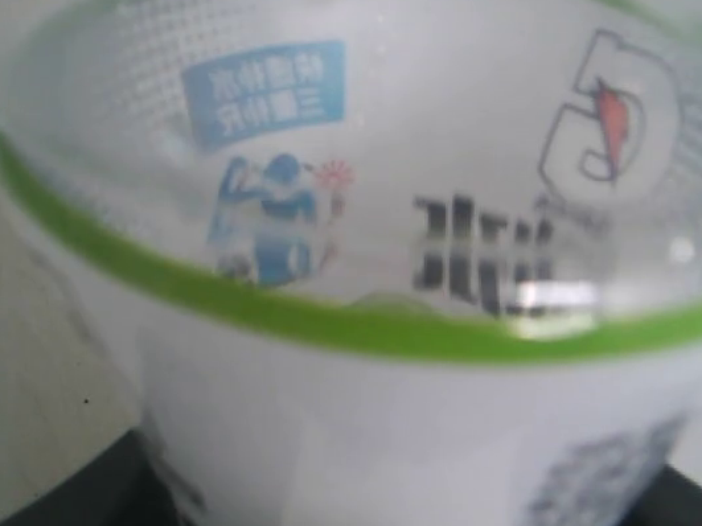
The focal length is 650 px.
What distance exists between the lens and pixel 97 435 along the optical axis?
7.10 inches

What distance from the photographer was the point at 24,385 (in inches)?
7.34

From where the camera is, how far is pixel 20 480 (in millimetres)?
167

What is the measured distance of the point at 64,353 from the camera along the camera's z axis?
0.647 ft

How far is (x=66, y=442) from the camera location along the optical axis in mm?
177

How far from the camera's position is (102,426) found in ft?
0.600

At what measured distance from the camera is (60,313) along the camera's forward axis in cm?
20.7

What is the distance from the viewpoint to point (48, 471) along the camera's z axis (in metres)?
0.170
